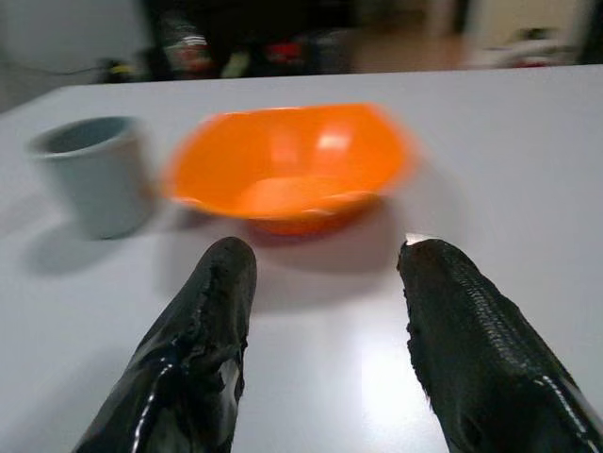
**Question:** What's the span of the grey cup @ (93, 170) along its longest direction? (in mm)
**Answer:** about 103 mm

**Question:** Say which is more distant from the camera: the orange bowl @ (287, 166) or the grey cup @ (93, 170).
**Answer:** the orange bowl

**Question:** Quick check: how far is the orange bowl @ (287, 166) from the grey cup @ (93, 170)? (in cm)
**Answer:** about 17.4 cm

